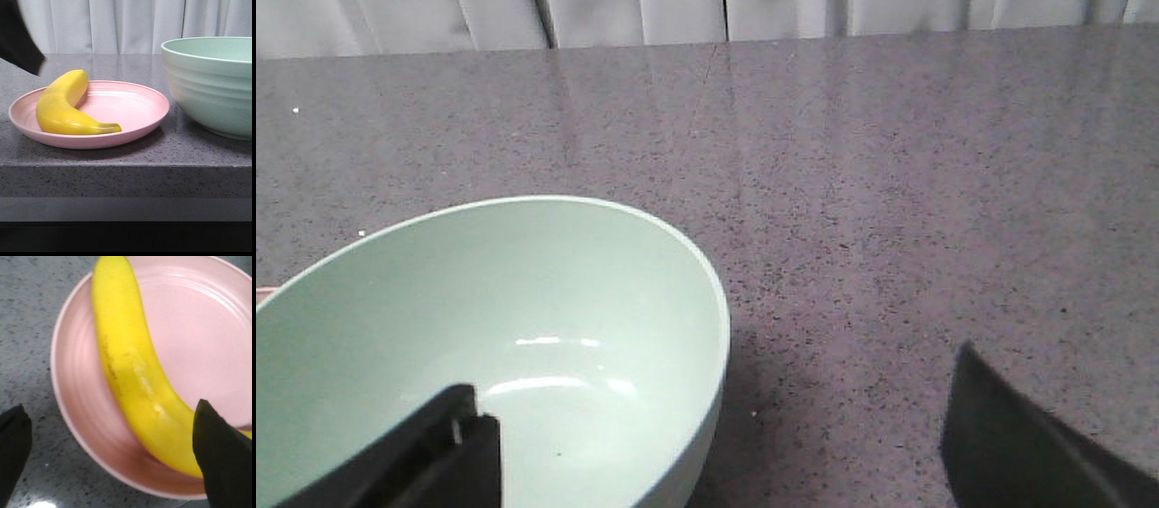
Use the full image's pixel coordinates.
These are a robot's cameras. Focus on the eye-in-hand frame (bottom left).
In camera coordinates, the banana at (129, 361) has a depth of 17 cm.
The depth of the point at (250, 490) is 7 cm.
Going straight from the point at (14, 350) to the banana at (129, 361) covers 10 cm.
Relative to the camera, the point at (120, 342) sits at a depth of 17 cm.
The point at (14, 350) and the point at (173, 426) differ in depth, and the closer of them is the point at (173, 426).
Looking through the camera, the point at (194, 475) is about 17 cm away.
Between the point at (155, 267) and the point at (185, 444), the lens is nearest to the point at (185, 444).
